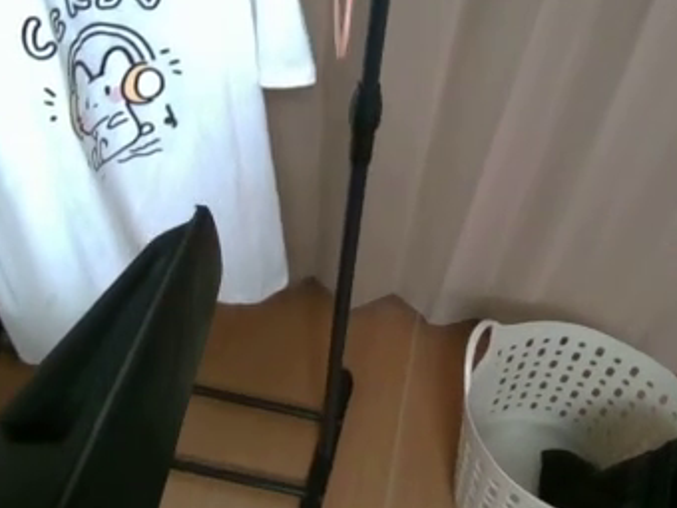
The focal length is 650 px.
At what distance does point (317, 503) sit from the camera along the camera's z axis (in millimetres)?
1218

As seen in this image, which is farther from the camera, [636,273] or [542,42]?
[636,273]

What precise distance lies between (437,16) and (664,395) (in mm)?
800

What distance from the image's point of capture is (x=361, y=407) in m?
1.41

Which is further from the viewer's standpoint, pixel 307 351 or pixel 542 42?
pixel 307 351

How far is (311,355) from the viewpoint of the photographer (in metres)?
1.55

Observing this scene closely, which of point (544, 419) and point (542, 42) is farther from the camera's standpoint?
point (544, 419)

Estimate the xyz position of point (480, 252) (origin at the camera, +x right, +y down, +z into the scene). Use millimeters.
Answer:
(321, -5, 1419)

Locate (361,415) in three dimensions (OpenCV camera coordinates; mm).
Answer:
(53, 349, 1393)

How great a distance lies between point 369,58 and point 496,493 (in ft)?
2.57

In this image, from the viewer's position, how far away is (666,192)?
1.21 m

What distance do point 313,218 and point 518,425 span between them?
2.132ft

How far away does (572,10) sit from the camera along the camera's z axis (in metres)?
0.98

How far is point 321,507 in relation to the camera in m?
1.22

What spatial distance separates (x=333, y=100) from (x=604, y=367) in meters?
0.75

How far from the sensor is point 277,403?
1.43m

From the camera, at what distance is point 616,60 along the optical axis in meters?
1.02

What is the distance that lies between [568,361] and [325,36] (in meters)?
0.79

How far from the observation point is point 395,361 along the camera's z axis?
1.50 m

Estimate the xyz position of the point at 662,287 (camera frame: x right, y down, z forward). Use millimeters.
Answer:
(754, 78, 1425)

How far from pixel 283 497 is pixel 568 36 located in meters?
0.97
